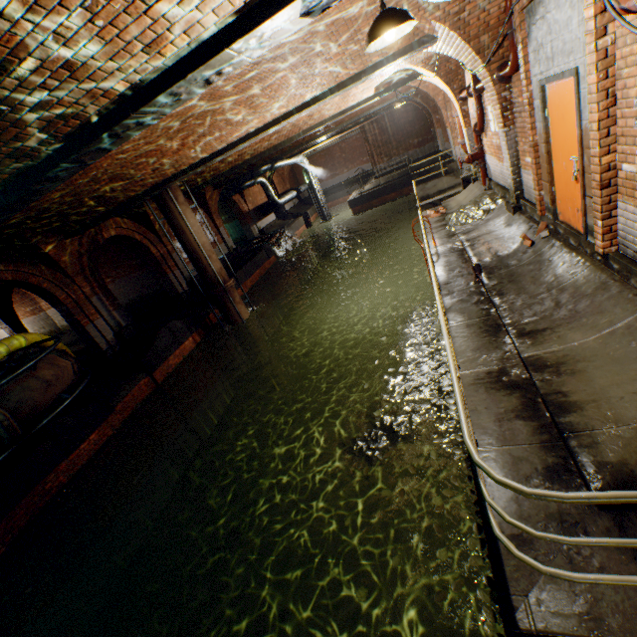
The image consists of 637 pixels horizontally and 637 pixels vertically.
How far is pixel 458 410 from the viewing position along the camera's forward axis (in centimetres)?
220

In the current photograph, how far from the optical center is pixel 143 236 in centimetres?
1502

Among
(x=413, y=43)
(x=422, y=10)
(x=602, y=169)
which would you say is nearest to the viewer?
(x=602, y=169)

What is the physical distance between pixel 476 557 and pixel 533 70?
685 cm

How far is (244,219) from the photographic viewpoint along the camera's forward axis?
2420cm

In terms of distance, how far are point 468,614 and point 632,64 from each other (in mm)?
8318

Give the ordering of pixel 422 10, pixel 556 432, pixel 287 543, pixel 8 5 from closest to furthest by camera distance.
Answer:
pixel 8 5
pixel 556 432
pixel 422 10
pixel 287 543

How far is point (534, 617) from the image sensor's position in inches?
84.4

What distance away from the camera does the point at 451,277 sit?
271 inches

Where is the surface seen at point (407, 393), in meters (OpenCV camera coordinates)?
(3.25, 2.74, 11.63)

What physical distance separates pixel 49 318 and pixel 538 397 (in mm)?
26231

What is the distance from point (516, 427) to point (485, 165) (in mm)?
9712

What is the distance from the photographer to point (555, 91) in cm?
450

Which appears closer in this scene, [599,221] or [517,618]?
[517,618]

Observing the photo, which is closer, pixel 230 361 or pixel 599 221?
pixel 599 221

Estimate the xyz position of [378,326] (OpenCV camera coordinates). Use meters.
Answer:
(3.24, 0.46, 17.16)

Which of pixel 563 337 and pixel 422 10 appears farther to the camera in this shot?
pixel 422 10

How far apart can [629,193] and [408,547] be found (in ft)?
25.7

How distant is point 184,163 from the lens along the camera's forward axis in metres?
8.27

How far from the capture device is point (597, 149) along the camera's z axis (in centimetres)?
368

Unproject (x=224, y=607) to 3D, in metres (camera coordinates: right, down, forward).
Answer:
(-2.37, 7.29, 8.03)

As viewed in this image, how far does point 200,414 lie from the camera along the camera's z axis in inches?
500

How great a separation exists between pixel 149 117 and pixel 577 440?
550cm
